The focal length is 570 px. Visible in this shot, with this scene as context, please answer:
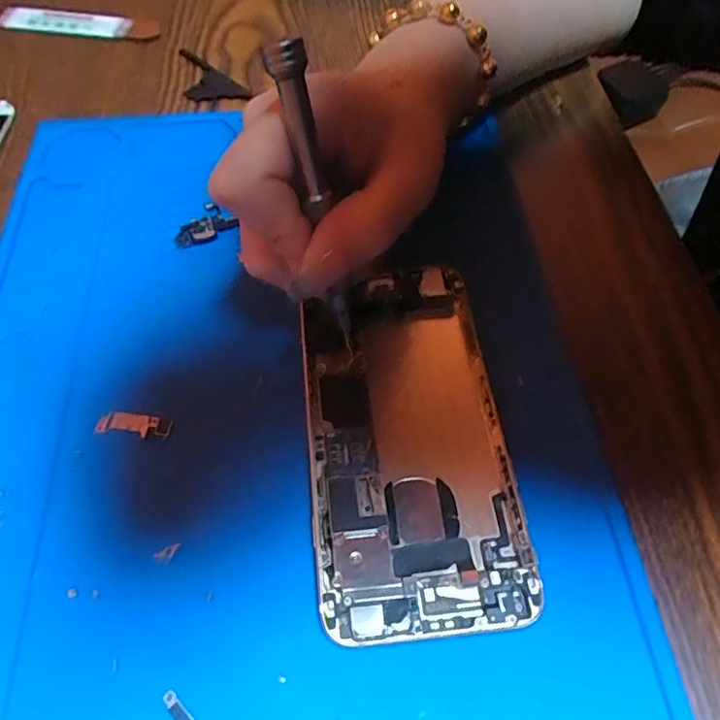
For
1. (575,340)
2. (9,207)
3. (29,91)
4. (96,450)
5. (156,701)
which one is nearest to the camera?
(156,701)

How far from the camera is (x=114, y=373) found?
21.3 cm

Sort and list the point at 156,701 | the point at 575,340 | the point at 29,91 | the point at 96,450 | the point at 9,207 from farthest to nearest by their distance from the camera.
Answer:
the point at 29,91 → the point at 9,207 → the point at 575,340 → the point at 96,450 → the point at 156,701

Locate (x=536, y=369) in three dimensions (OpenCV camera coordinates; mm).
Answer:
(66, 3, 213)

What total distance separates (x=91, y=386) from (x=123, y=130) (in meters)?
0.15

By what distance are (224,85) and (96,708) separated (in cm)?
28.4

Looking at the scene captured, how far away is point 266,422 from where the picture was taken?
203 millimetres

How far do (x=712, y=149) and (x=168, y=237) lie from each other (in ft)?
2.67

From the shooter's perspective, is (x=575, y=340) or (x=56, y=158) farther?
(x=56, y=158)

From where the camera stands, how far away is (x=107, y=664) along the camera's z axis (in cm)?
16.1

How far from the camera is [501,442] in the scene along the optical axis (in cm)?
19.4

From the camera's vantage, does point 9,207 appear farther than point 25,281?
Yes

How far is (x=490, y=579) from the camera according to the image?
0.17 meters

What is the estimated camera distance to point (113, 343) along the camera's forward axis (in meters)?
0.22

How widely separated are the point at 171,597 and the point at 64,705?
3.7 cm

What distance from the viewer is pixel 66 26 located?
0.33m

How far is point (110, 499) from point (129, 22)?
0.29m

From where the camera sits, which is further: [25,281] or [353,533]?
[25,281]

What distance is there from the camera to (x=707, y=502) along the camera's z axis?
7.48 inches

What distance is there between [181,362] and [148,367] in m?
0.01

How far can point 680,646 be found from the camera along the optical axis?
0.17 m

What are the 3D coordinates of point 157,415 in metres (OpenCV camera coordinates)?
(-0.073, 0.020, 0.203)

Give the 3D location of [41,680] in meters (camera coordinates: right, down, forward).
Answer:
(-0.089, 0.090, 0.159)
